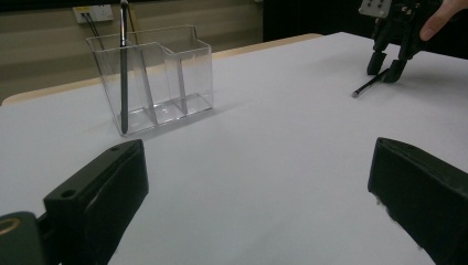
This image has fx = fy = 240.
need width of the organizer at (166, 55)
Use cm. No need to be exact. Probably around 12 centimeters.
